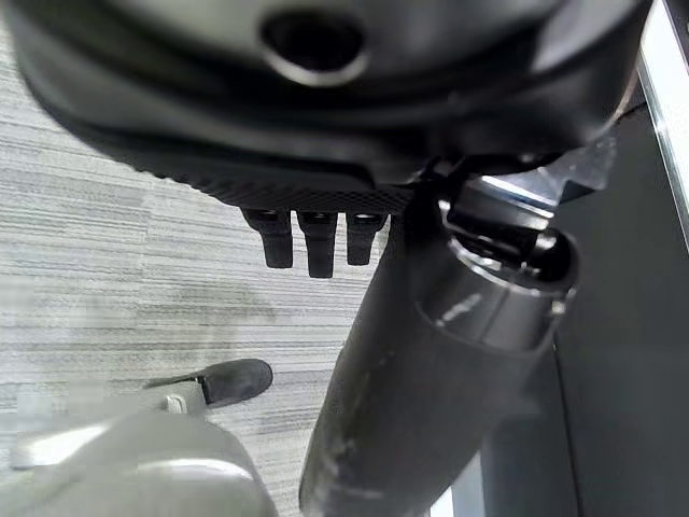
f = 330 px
Camera distance of the spot at (127,255)? Answer in mm. Format: JSON
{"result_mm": 553}

Quick one: the spot at (83,437) or the spot at (536,287), which is farther out from the camera? Format: JSON
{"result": "spot at (83,437)"}

In this picture, how far from the camera is the spot at (319,259)? Answer in mm. Format: JSON
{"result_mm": 199}

Camera distance of the spot at (186,125)? Answer in mm. Format: JSON
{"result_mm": 54}

